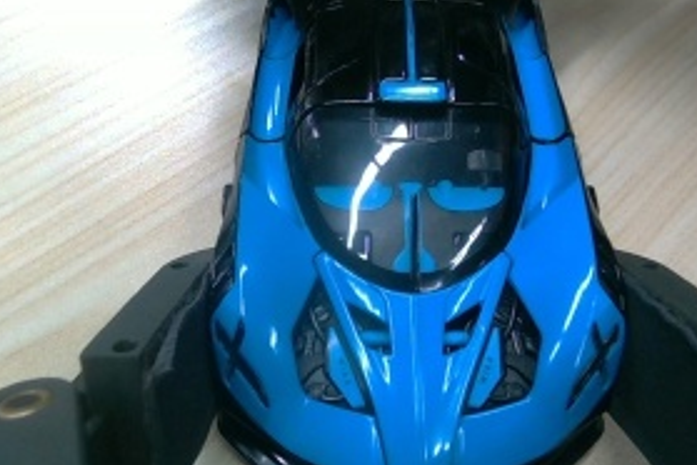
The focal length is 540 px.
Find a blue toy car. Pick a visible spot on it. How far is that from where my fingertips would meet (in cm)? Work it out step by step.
Where the fingertips would meet: pixel (401, 286), depth ≈ 11.4 cm
Blue toy car: pixel (415, 296), depth ≈ 7.9 cm
Forward = object depth - fingertip depth = 7.9 - 11.4 = -3.5 cm
Right of the fingertips ≈ -0.1 cm
Down from the fingertips ≈ -0.1 cm
Total distance = sqrt(forward^2 + right^2 + down^2) = sqrt((-3.5)^2 + (-0.1)^2 + (-0.1)^2) = 3.5 cm
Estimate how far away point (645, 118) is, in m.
0.138
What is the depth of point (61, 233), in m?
0.119
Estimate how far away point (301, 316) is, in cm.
7.8
